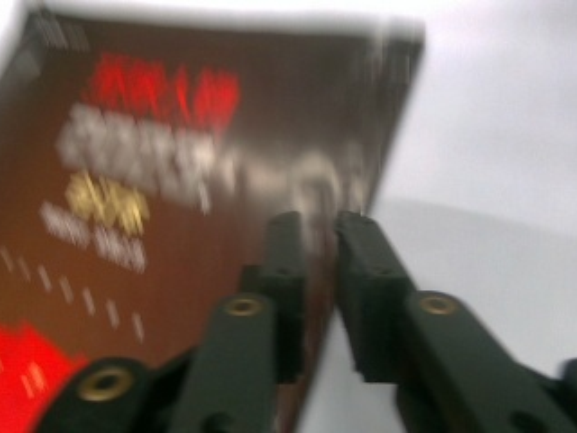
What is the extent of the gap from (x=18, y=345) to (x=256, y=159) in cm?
11.8

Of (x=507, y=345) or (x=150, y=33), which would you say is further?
(x=150, y=33)

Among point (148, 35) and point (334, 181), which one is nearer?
point (334, 181)

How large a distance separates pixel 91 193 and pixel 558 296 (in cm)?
17.1

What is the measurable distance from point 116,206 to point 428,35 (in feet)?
0.45

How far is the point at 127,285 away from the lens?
136mm

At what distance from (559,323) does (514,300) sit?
12 mm

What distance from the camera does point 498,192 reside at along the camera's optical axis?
12.0 centimetres

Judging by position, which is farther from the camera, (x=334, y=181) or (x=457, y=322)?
(x=334, y=181)

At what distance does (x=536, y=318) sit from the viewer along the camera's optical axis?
0.349ft

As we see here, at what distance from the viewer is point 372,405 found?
112mm

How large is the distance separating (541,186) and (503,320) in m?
0.04

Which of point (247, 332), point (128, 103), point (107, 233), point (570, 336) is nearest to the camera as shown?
point (247, 332)

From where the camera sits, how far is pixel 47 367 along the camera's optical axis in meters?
0.14

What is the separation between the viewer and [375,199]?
120 mm

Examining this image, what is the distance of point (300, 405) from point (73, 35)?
209 mm

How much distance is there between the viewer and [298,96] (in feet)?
0.46

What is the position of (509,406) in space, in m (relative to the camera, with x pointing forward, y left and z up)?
(0.046, -0.026, -0.022)

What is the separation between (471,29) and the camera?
5.52 inches

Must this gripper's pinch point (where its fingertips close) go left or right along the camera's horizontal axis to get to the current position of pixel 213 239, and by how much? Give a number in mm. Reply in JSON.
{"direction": "left", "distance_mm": 31}

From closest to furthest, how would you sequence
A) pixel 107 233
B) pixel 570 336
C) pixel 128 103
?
pixel 570 336
pixel 107 233
pixel 128 103

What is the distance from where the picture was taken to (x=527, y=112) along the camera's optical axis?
12.5 cm

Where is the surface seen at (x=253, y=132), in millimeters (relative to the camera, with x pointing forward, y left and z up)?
(143, 13, 30)

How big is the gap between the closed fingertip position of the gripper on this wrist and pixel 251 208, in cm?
2.5

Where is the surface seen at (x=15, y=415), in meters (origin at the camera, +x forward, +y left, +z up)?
(0.135, 0.096, -0.070)

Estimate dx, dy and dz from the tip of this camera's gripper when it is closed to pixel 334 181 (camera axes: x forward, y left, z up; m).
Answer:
(0.006, -0.007, 0.017)

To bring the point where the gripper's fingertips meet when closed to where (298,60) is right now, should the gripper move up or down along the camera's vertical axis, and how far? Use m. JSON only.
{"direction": "up", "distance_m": 0.066}
